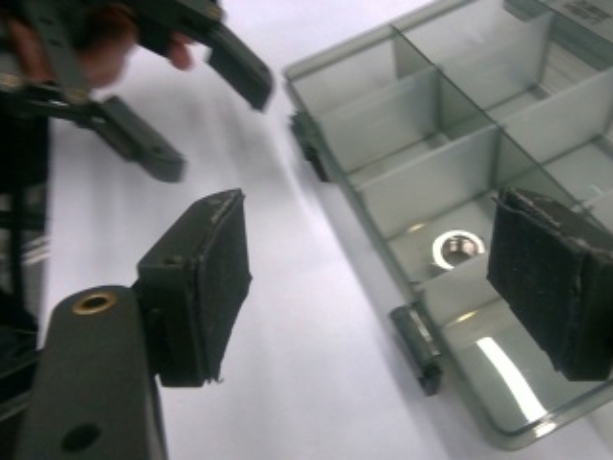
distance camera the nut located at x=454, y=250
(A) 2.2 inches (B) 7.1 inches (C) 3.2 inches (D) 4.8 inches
(B) 7.1 inches
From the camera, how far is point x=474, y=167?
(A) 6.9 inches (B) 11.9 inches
(A) 6.9 inches
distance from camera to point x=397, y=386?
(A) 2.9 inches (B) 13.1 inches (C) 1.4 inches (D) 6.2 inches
(D) 6.2 inches
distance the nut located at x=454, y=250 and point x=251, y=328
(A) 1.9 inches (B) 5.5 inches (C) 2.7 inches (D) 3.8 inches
(D) 3.8 inches
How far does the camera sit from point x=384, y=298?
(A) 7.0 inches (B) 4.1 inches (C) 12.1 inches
(A) 7.0 inches
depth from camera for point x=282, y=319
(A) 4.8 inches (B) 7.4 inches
(B) 7.4 inches
